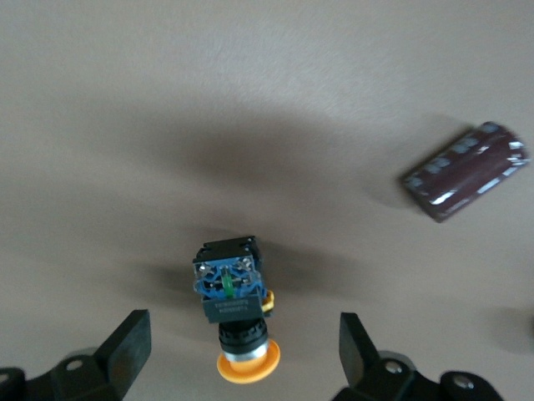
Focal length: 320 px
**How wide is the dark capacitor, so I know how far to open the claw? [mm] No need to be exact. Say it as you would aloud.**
Thirty millimetres.

